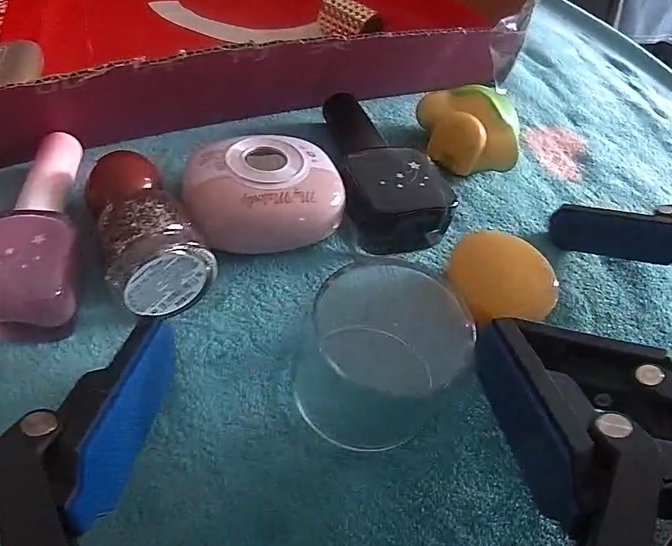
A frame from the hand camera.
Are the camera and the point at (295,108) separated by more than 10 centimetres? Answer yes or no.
Yes
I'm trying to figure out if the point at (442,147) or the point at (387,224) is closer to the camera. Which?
The point at (387,224)
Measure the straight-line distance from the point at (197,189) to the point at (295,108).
About 8.4 centimetres
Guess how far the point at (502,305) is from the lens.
About 13.6 centimetres
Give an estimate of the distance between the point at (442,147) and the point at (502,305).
About 7.8 centimetres
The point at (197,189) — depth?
About 14.0 centimetres
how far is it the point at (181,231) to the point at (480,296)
About 8.5 centimetres
